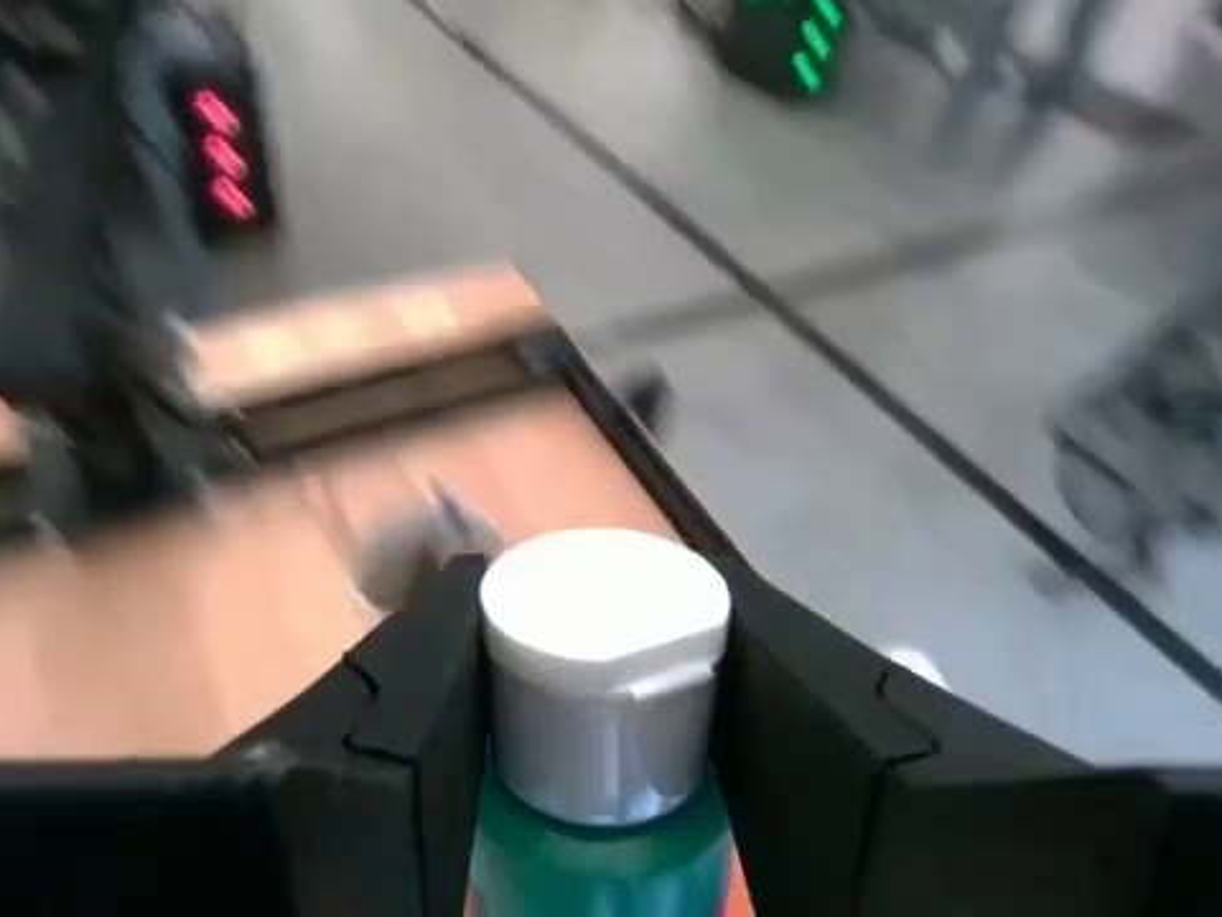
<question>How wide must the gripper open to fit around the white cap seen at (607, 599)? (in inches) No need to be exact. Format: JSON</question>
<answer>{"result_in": 1}</answer>
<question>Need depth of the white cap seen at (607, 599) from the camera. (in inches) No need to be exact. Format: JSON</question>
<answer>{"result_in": 3}</answer>
